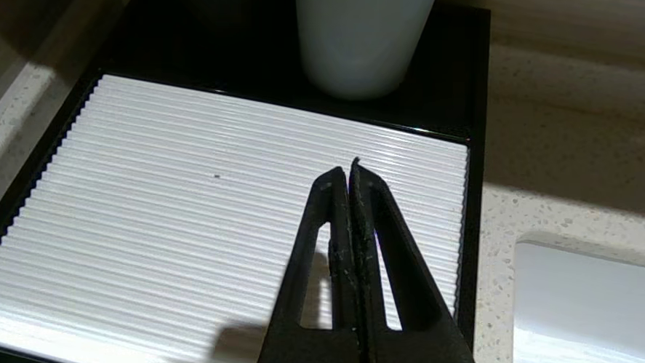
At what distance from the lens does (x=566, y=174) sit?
0.316 metres

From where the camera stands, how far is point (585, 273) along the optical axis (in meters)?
0.295

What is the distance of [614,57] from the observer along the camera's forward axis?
1.139 feet

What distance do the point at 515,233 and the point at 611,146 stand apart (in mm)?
96

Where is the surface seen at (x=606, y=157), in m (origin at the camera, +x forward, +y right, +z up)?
(0.322, 0.190, 0.016)

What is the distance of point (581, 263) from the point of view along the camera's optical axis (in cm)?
29.5

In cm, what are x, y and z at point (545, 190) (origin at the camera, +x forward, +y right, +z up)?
(31.1, 14.5, -0.6)

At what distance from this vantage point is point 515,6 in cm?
33.4

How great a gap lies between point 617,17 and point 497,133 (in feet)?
0.357

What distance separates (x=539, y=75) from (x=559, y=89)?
17mm

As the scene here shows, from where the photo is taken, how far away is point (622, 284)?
298mm

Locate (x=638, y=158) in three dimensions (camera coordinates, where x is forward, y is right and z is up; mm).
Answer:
(323, 212, 15)

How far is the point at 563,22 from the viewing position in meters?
0.336

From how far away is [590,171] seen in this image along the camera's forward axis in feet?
1.041

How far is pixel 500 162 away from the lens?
1.057 feet
